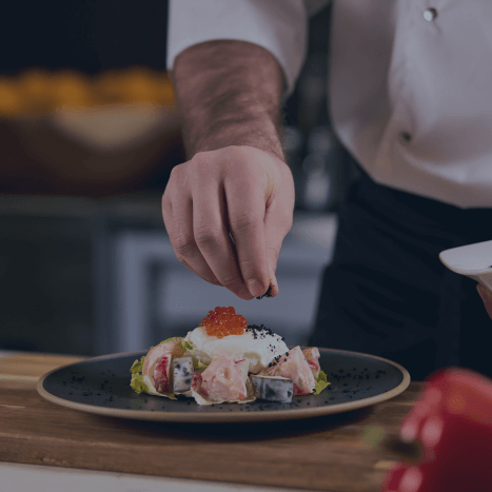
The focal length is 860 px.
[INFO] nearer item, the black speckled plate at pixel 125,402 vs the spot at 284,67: black speckled plate at pixel 125,402
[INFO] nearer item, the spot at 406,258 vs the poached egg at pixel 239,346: poached egg at pixel 239,346
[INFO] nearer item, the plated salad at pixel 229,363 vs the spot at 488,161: plated salad at pixel 229,363
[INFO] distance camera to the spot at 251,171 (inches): 23.7
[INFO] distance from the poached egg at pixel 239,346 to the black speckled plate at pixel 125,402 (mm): 109
